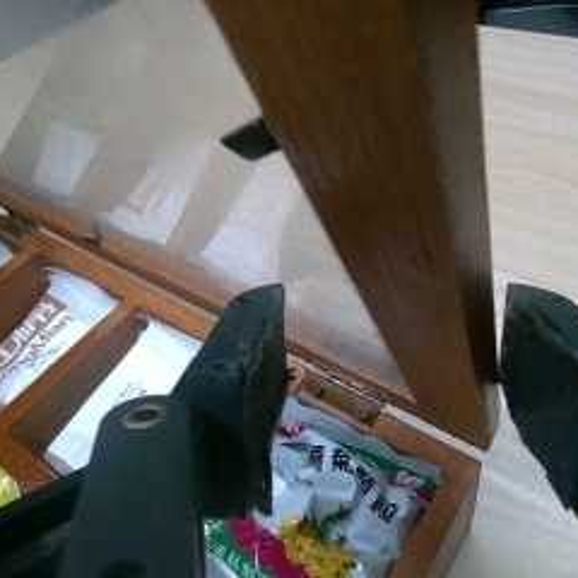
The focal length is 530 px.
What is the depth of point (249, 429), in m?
0.070
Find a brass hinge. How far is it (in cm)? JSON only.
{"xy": [333, 393], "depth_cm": 15.1}
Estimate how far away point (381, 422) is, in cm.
14.3
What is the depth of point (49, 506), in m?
0.061
